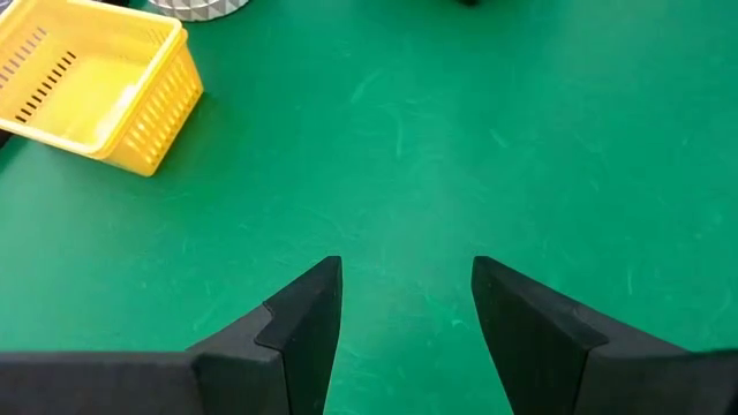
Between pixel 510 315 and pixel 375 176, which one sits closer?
pixel 510 315

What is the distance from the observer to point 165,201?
11.41 inches

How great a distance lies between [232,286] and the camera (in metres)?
0.26

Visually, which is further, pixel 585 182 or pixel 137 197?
pixel 137 197

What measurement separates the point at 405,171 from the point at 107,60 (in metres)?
0.28

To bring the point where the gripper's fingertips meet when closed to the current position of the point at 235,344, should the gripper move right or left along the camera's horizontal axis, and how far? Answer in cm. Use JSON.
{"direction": "left", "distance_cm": 3.2}

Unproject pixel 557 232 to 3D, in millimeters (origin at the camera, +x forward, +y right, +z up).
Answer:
(250, 125, -14)

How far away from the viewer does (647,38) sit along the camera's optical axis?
0.30m

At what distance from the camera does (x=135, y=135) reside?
0.854 ft

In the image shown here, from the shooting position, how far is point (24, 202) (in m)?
0.30

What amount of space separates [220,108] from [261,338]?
0.978 ft

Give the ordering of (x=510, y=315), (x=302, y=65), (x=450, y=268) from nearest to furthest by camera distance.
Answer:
1. (x=510, y=315)
2. (x=450, y=268)
3. (x=302, y=65)

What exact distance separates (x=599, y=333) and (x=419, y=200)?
209 mm

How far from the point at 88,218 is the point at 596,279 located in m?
0.37

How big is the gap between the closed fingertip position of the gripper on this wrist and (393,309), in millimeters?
141

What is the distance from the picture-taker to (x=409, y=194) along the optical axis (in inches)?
10.66

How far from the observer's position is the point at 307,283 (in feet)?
0.28

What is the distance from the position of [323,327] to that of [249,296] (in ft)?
0.62

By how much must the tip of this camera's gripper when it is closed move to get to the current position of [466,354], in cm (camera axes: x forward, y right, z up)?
(11.9, 4.8, -6.9)

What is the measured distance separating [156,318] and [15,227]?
15.3 cm

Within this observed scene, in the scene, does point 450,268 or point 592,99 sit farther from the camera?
point 592,99

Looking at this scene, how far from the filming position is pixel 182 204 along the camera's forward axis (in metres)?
0.29

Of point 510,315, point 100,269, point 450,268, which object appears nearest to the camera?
point 510,315

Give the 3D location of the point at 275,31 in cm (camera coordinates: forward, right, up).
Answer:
(34.2, -9.0, 16.5)

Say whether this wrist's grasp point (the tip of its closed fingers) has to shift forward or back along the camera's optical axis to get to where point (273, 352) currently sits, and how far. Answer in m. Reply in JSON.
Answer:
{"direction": "back", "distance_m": 0.052}

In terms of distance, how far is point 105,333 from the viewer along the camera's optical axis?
0.26 m

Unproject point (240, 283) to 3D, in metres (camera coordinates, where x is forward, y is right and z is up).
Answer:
(0.260, -0.092, -0.050)
